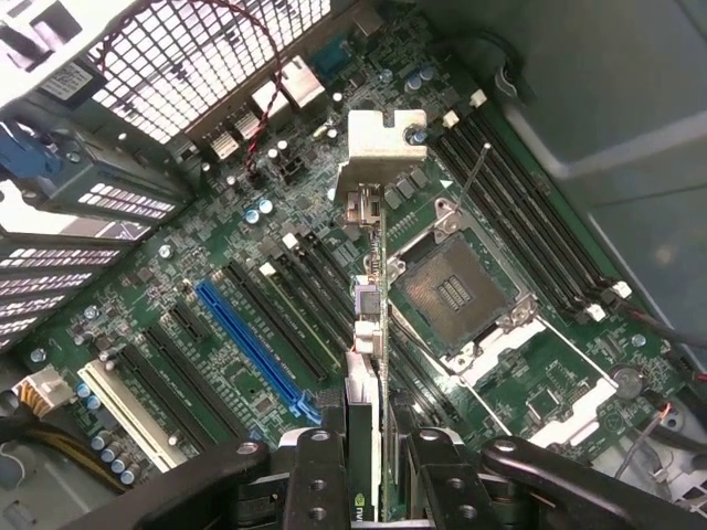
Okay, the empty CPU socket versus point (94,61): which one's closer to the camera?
point (94,61)
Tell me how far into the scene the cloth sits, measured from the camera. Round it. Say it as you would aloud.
can't see any cloth
